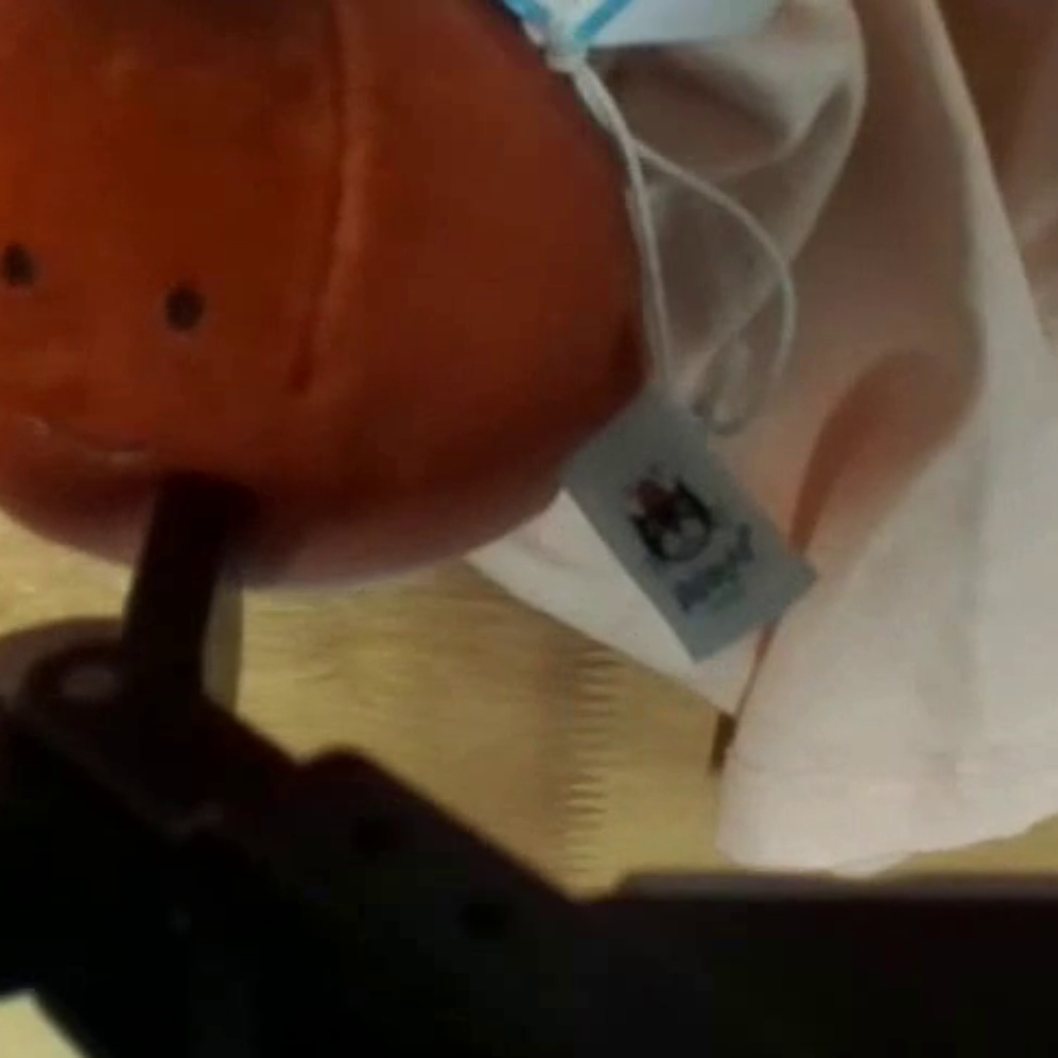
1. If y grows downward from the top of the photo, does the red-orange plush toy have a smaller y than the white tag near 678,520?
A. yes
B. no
A
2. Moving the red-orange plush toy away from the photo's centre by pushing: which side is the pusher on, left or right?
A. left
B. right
B
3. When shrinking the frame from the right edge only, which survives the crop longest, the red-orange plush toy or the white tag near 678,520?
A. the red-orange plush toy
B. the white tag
A
